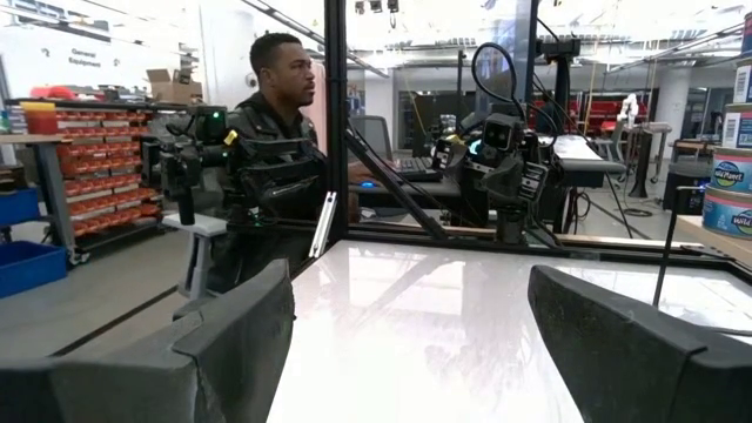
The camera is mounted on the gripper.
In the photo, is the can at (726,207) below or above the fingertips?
Above
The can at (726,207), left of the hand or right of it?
Right
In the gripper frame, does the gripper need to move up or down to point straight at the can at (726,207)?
Down
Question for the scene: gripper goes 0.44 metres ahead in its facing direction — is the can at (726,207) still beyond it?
Nope
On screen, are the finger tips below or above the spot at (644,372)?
Above
